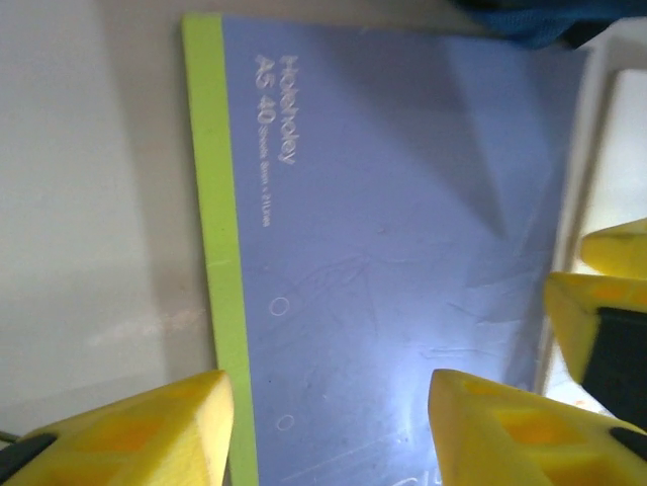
Operator: How much should the hand move in the plane perpendicular to the gripper's axis to point right at the blue cover at (404, 224)? (in metres)
Robot: 0.027 m right; 0.016 m up
Operator: Forward gap along the approach axis between gripper tips and the blue cover at (404, 224)? (in metres)
Robot: 0.063 m
